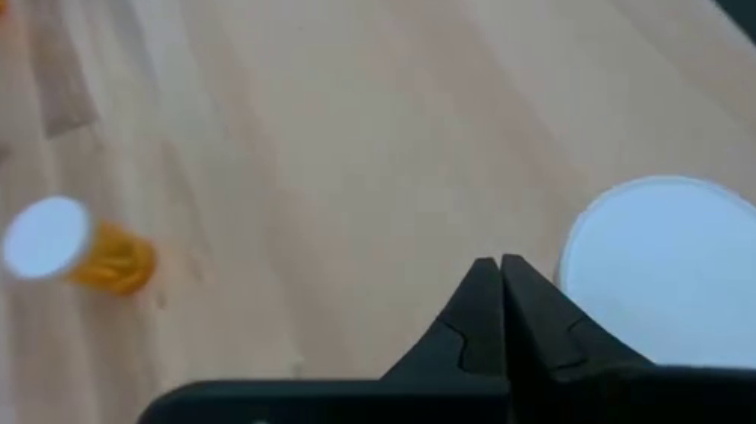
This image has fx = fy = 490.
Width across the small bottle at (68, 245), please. approximately 4.1 cm
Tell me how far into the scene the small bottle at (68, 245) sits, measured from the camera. approximately 25.4 cm
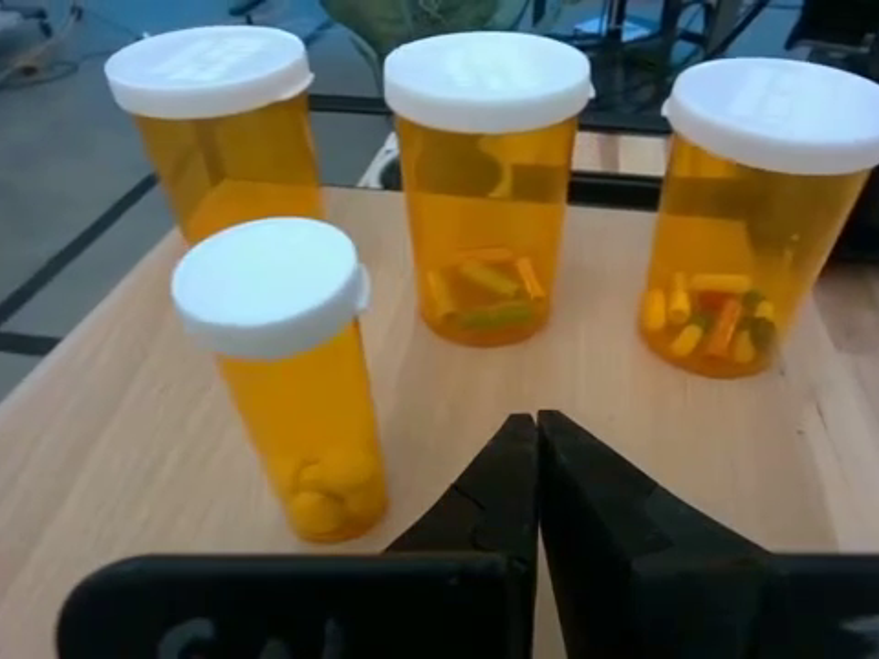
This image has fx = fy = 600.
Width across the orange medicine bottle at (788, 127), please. approximately 4.1 cm
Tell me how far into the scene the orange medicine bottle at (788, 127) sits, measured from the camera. approximately 11.0 cm
